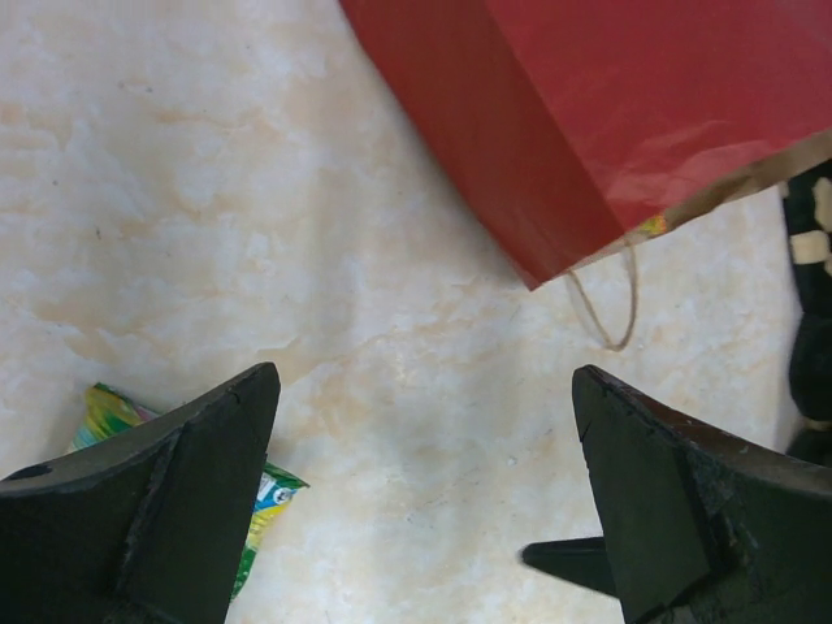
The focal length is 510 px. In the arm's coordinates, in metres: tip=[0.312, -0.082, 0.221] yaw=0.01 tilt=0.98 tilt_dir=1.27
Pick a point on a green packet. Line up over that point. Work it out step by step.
Green packet: at (113, 412)
Going straight down, the gripper lands at: (300, 352)
Error right in the picture: about -0.105 m
Error up in the picture: about -0.031 m
Picture right, in the arm's axes = (cos(yaw), sin(yaw)) = (cos(0.01), sin(0.01)) = (1.000, 0.010)
Picture up, in the arm's axes = (-sin(yaw), cos(yaw)) = (-0.010, 1.000)
Move = error right * picture right + error up * picture up = -0.105 * (1.000, 0.010) + (-0.031) * (-0.010, 1.000) = (-0.105, -0.032) m
Target = tip + move = (0.312, -0.082) + (-0.105, -0.032) = (0.207, -0.114) m
Distance to move = sqrt((-0.105)^2 + (-0.032)^2) = 0.110 m
Lined up already (within 0.02 m)? 0.110 >= 0.02, so no
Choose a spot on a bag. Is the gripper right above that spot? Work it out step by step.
Bag: at (581, 122)
Going straight down, the gripper lands at: (300, 352)
Error right in the picture: about 0.096 m
Error up in the picture: about 0.108 m
Picture right, in the arm's axes = (cos(yaw), sin(yaw)) = (cos(0.01), sin(0.01)) = (1.000, 0.010)
Picture up, in the arm's axes = (-sin(yaw), cos(yaw)) = (-0.010, 1.000)
Move = error right * picture right + error up * picture up = 0.096 * (1.000, 0.010) + 0.108 * (-0.010, 1.000) = (0.095, 0.109) m
Target = tip + move = (0.312, -0.082) + (0.095, 0.109) = (0.407, 0.027) m
Distance to move = sqrt(0.095^2 + 0.109^2) = 0.145 m
Lined up (within 0.02 m)? 0.145 >= 0.02, so no
